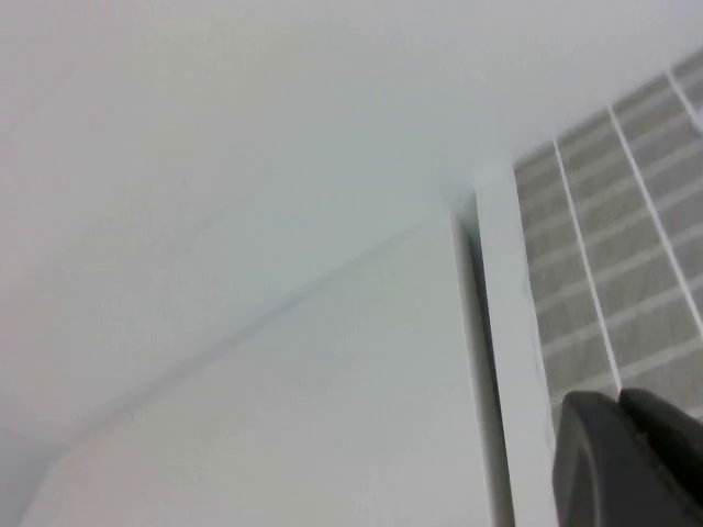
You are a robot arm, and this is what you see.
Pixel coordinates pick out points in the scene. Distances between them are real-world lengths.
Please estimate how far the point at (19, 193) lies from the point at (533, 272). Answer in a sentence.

The segment joining the point at (19, 193) and the point at (533, 272) has a length of 427 millimeters.

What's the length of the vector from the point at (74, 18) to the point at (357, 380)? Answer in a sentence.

The point at (357, 380) lies at a distance from the point at (74, 18) of about 340 millimeters.

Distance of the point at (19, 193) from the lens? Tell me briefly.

The point at (19, 193) sits 569 millimeters from the camera.

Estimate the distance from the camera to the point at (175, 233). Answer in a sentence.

The z-distance from the camera to the point at (175, 233) is 600 millimeters.

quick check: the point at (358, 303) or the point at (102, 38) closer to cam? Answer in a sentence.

Between the point at (358, 303) and the point at (102, 38), the one that comes first in depth is the point at (102, 38).

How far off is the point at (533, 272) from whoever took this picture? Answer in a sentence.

The range from the camera to the point at (533, 272) is 453 millimeters.

